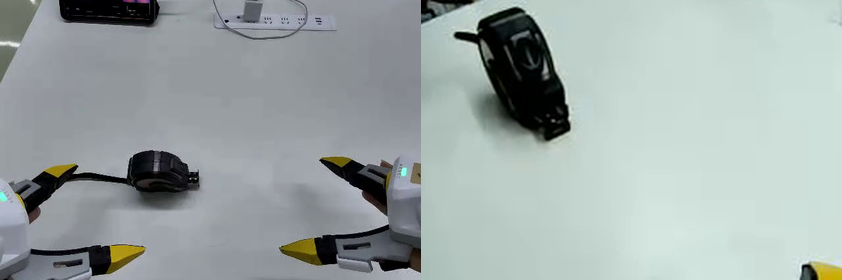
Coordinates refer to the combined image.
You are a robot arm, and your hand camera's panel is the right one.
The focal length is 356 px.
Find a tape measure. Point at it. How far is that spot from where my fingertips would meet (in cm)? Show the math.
Where the fingertips would meet: at (609, 254), depth ≈ 12.5 cm
Tape measure: at (522, 64), depth ≈ 26.4 cm
Forward = object depth - fingertip depth = 26.4 - 12.5 = 13.9 cm
Right of the fingertips ≈ -6.2 cm
Down from the fingertips ≈ -8.3 cm
Total distance = √(forward² + right² + down²) = √(13.9² + (-6.2)² + (-8.3)²) = 17.3 cm
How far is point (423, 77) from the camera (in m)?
0.389
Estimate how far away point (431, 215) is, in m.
0.224
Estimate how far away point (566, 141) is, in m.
0.275
